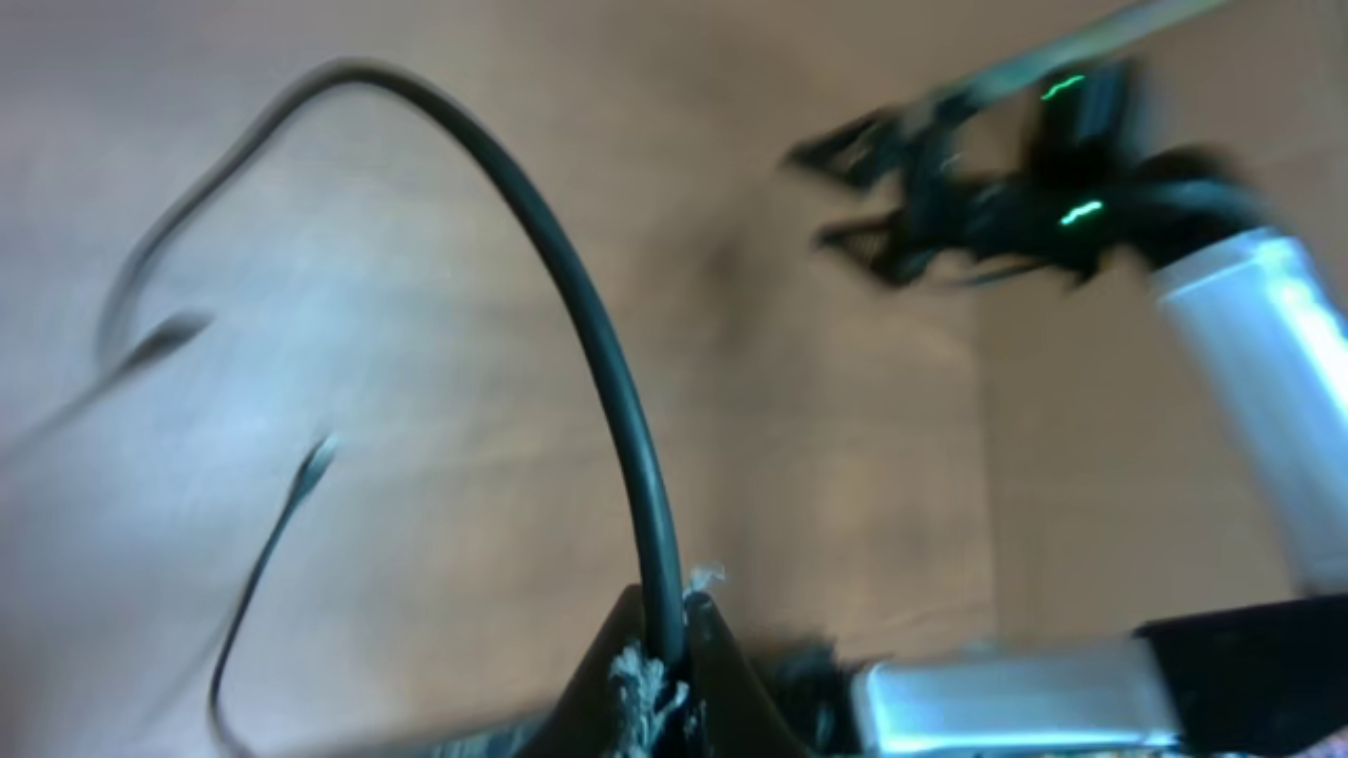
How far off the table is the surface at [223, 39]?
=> Measured up from the table, the surface at [223, 39] is at 0.000 meters.
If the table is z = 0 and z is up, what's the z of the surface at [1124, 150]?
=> Relative to the table, the height of the surface at [1124, 150] is 0.351 meters.
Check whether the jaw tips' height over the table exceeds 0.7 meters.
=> nope
